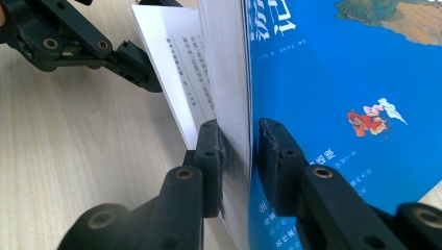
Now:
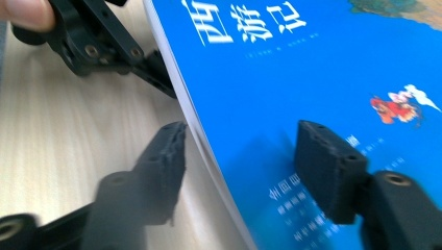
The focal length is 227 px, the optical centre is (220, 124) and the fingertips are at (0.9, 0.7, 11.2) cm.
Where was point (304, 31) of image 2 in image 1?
[294, 35]
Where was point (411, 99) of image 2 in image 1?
[382, 112]
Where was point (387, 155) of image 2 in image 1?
[356, 168]
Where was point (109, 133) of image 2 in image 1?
[106, 144]
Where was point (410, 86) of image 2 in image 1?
[382, 100]
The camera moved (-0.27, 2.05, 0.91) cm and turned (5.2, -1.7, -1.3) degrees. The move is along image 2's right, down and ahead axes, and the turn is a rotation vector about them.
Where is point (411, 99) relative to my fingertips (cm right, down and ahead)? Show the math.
Same point in image 1: (382, 112)
Lens distortion: small
Without the rotation = (382, 112) rotated by (-5.2, 1.7, 1.3) degrees = (392, 136)
Shift in y = 136 - 99 = 37 px
Pixels from centre = 136 - 124 = 12 px
Depth = (focal length * move down - pixels from centre * move ahead) / shift = (227 * 2.05 - 12 * 0.91) / 37 = (465.35 - 10.92) / 37 = 454.43 / 37 = 12.3 cm
Right of the camera = (x - centre x) * depth / focal length = (411 - 220) * 12.3 / 227 = 10.3 cm
Down from the camera = (y - centre y) * depth / focal length = (99 - 124) * 12.3 / 227 = -1.4 cm
From the fingertips = (right, down, depth) - fingertips = (10.3, -1.4, 12.3) - (0.9, 0.7, 11.2) = (9.4, -2.1, 1.1) cm
Would closing now pinch that exact spot? no
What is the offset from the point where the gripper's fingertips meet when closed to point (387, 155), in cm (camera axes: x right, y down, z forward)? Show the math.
Same point in image 1: (356, 168)
Lens distortion: small
Without the rotation = (356, 168) rotated by (-5.2, 1.7, 1.3) degrees = (367, 194)
Shift in y = 194 - 155 = 39 px
Pixels from centre = 194 - 124 = 70 px
Depth = (focal length * move down - pixels from centre * move ahead) / shift = (227 * 2.05 - 70 * 0.91) / 39 = (465.35 - 63.7) / 39 = 401.65 / 39 = 10.3 cm
Right of the camera = (x - centre x) * depth / focal length = (387 - 220) * 10.3 / 227 = 7.6 cm
Down from the camera = (y - centre y) * depth / focal length = (155 - 124) * 10.3 / 227 = 1.4 cm
From the fingertips = (right, down, depth) - fingertips = (7.6, 1.4, 10.3) - (0.9, 0.7, 11.2) = (6.7, 0.7, -0.9) cm
Would closing now pinch that exact spot? no
